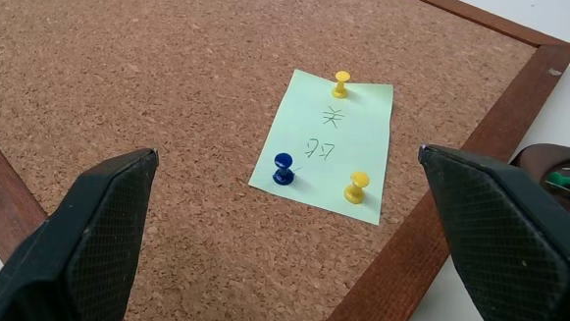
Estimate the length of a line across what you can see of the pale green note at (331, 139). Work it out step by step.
Real size: about 5.2 cm
Opposite edges: (273, 122), (388, 156)
Apparent size = sqrt((388 - 273)^2 + (156 - 122)^2) = 120 px
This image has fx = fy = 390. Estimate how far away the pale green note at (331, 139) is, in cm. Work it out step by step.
Distance from the camera = focal length * real size / apparent size = 390 * 5.2 / 120 = 16.9 cm
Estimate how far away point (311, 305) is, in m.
0.120
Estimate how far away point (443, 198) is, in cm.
9.2
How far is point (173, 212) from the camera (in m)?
0.140
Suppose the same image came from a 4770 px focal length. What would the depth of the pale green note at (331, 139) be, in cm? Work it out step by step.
Distance from the camera = focal length * real size / apparent size = 4770 * 5.2 / 120 = 206.7 cm
